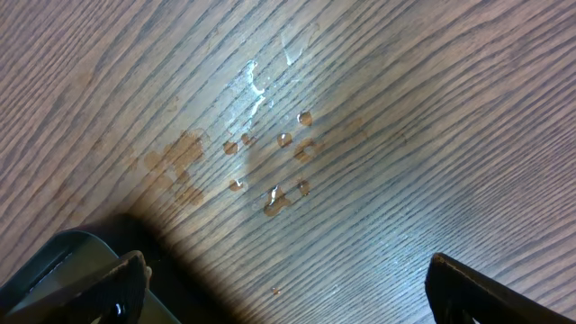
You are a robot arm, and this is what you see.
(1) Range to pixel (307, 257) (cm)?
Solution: Depth: 20.9 cm.
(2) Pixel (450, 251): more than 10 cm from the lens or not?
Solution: Yep
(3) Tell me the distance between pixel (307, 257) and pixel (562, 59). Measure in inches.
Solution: It comes to 7.8 in.
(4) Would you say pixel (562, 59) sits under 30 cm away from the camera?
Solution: Yep
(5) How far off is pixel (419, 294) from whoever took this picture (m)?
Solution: Somewhere near 0.207 m.
